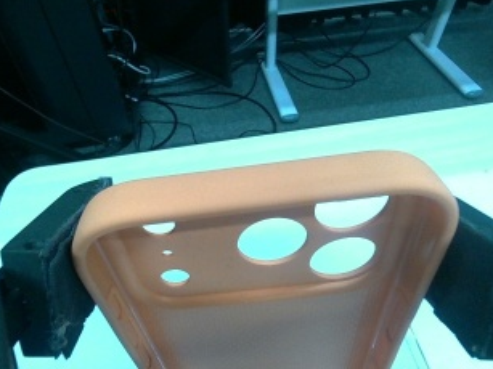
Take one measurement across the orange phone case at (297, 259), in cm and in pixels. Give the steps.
Physical span ≈ 7.7 cm
Opposite edges: (74, 259), (440, 259)
Span in the image = 440 - 74 = 366 px
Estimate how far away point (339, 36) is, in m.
1.76
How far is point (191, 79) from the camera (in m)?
1.61
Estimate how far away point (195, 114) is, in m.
1.45
